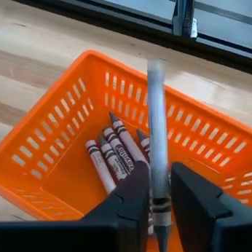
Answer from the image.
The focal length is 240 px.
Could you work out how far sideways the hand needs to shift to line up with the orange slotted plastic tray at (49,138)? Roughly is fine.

left by 78 mm

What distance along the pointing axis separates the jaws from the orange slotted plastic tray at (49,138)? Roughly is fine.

around 64 mm

